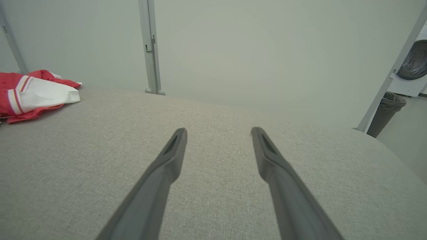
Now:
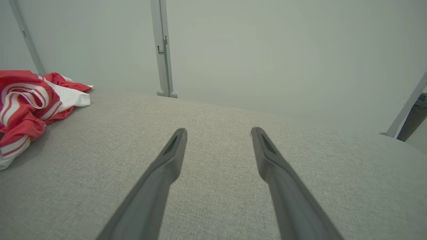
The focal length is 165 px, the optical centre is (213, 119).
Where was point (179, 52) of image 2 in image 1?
[167, 51]
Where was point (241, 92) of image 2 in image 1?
[226, 90]
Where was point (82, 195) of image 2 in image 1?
[82, 178]
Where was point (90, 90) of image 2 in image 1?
[80, 87]
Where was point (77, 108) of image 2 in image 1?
[68, 104]
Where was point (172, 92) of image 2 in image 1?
[160, 90]
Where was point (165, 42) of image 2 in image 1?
[153, 41]
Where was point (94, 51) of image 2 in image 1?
[80, 49]
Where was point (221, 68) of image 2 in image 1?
[207, 67]
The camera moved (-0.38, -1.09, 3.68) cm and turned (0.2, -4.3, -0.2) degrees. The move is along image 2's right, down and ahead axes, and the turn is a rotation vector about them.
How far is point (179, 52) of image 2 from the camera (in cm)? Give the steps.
Match in image 1: (167, 51)
Lens distortion: small
Corrected for the turn = (167, 51) rotated by (-0.2, 4.3, 0.2) degrees = (180, 53)
Shift in x = 180 - 179 = 1 px, too small to triangulate
Depth by eye ≈ 68.6 cm
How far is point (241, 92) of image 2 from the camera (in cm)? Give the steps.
Match in image 1: (226, 90)
Lens distortion: small
Corrected for the turn = (226, 90) rotated by (-0.2, 4.3, 0.2) degrees = (239, 90)
Shift in x = 239 - 241 = -2 px, too small to triangulate
Depth by eye ≈ 67.9 cm
